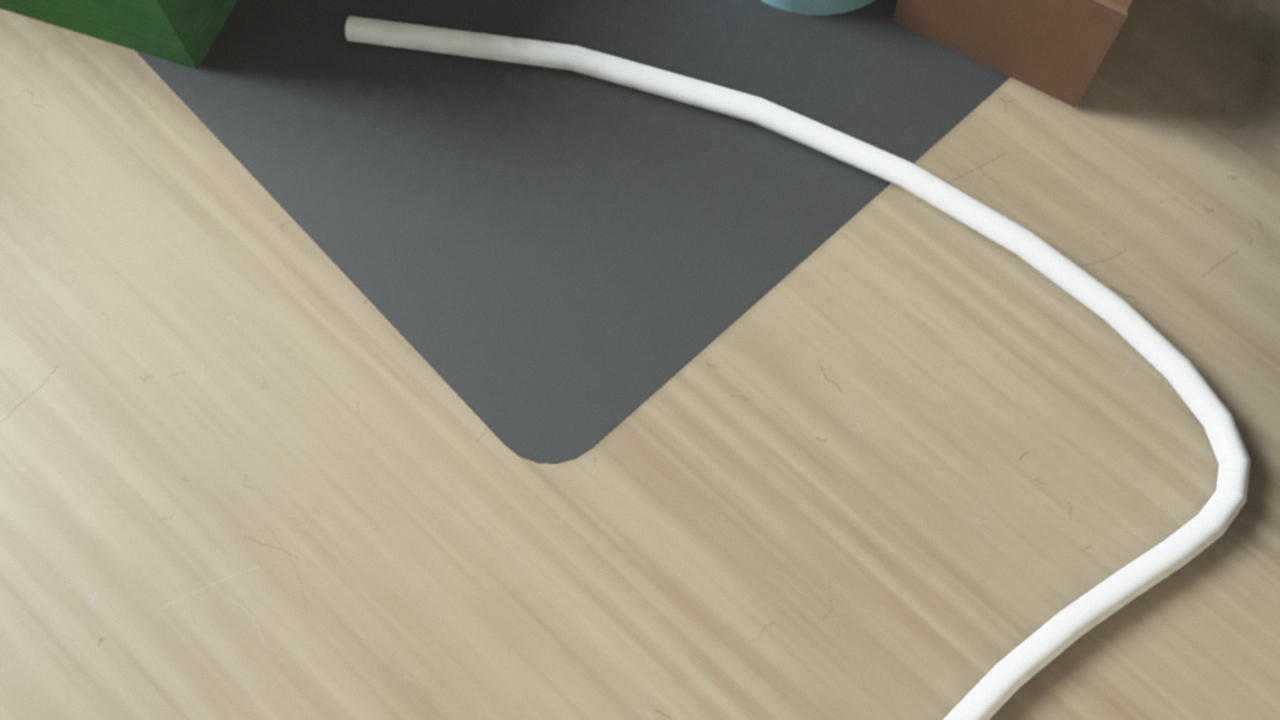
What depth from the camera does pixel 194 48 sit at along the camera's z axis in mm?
298

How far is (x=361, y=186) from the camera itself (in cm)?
29.0

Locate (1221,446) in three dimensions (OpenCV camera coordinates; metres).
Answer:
(0.122, 0.018, 0.260)

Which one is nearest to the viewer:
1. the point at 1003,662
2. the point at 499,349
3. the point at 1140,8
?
the point at 1003,662

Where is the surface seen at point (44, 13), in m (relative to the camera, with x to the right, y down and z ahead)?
(-0.146, -0.085, 0.303)

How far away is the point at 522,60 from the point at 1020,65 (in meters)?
0.119

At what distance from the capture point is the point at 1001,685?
0.792 feet

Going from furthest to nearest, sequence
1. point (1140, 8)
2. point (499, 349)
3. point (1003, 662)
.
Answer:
point (1140, 8)
point (499, 349)
point (1003, 662)

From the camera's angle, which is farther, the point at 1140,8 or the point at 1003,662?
the point at 1140,8

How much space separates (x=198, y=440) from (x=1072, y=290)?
0.195 metres

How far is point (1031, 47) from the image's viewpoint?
0.286 meters

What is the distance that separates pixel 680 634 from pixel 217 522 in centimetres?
10.0

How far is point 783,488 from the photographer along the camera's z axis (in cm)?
26.3

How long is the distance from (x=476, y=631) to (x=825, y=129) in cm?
13.8

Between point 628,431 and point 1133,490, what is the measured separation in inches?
4.24

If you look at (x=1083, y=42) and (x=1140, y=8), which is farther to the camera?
(x=1140, y=8)

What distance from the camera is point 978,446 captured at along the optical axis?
0.871ft

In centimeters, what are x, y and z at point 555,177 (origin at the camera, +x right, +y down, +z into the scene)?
(-2.0, -4.3, 29.0)

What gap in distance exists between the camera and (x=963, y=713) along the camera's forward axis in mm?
240

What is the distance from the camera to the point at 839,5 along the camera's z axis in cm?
30.3

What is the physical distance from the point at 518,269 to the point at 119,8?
11.2 centimetres

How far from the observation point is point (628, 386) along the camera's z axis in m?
0.271
